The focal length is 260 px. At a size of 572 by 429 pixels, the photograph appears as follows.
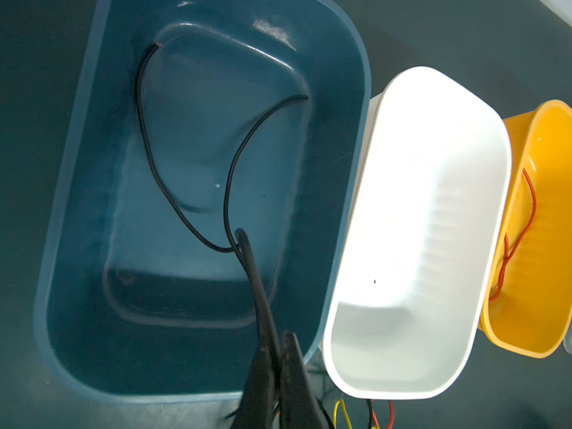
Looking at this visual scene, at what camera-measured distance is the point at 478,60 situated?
0.32 m

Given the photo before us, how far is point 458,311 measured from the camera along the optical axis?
259 mm

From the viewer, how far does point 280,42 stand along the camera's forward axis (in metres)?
0.20

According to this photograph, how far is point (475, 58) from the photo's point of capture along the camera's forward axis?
317 mm

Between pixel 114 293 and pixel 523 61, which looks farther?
pixel 523 61

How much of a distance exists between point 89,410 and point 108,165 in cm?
16.9

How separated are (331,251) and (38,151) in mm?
205

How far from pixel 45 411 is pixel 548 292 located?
20.11 inches

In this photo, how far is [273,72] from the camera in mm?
211

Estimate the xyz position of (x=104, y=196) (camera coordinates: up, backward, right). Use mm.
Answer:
(11, -165, -121)

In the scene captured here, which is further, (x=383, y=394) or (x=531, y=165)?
(x=531, y=165)

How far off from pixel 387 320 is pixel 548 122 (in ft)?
0.91

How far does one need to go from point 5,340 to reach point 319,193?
0.23 m

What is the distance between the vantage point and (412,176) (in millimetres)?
285

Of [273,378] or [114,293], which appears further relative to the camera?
[114,293]

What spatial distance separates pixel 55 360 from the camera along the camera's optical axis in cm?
12.1

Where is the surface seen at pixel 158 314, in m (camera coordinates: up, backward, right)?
(-0.071, -0.193, -0.097)

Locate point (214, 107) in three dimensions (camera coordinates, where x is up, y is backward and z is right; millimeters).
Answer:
(79, -196, -56)

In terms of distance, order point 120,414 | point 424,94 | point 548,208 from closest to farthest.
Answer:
point 120,414
point 424,94
point 548,208

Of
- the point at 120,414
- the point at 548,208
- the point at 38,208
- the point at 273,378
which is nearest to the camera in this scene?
the point at 273,378

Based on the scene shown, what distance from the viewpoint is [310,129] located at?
223 millimetres

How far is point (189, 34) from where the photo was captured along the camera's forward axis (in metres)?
0.18

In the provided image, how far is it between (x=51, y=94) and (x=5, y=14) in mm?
48
